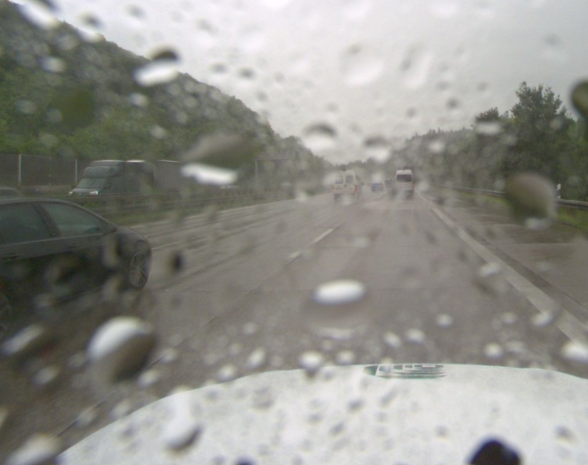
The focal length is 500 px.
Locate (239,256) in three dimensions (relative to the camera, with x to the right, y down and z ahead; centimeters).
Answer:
(-99, 45, 1075)

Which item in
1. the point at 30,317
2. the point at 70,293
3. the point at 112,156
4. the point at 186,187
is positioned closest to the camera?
the point at 30,317

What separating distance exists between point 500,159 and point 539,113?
24.2ft

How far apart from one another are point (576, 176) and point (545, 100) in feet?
30.2

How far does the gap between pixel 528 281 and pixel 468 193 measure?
38.4 m

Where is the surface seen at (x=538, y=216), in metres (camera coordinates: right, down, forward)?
(9.70, -0.54, 18.21)

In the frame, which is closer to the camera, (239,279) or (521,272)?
(521,272)

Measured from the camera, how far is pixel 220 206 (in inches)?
1211

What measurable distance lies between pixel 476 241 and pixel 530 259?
117 inches

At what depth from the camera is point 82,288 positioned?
661 cm

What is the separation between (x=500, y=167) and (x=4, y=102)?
55852 millimetres

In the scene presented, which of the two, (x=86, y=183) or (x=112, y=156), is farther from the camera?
(x=112, y=156)

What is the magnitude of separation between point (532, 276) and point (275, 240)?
7643 mm

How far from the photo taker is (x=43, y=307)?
19.9 feet

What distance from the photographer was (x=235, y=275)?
335 inches

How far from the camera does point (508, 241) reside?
36.4 ft

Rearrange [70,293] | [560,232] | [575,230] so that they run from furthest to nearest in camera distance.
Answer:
[560,232] → [575,230] → [70,293]

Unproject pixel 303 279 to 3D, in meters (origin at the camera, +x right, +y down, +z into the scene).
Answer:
(0.22, 0.70, 7.97)

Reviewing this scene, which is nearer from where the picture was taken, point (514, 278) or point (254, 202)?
point (514, 278)

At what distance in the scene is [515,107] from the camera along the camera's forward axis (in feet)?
130

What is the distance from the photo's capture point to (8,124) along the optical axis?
61192 millimetres

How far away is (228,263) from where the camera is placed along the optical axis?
9.85 m

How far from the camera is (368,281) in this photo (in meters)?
7.43
